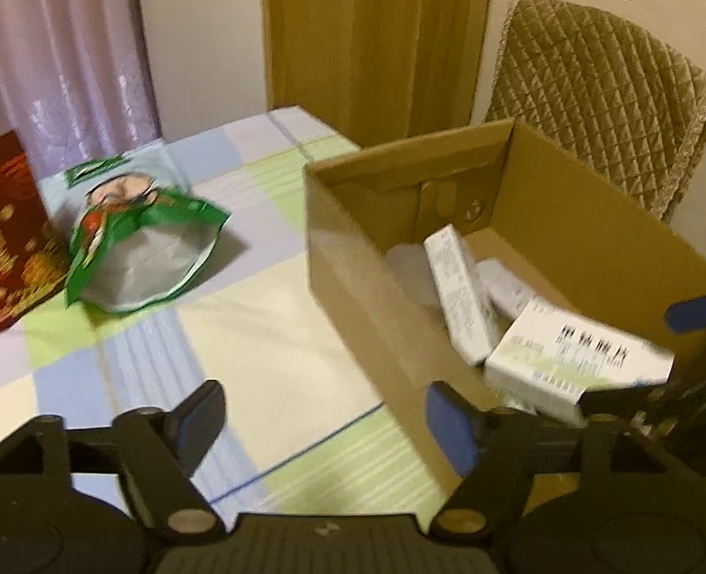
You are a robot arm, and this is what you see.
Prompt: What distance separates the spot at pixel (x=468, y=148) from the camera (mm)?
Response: Around 353 mm.

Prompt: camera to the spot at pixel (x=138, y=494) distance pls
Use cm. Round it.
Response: Around 7 cm.

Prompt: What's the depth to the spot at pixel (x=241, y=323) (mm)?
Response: Around 358 mm.

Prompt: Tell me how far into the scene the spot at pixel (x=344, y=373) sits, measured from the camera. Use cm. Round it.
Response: Around 33 cm.

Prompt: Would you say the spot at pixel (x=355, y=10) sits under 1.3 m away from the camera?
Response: Yes.

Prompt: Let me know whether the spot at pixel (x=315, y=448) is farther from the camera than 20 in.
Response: No.

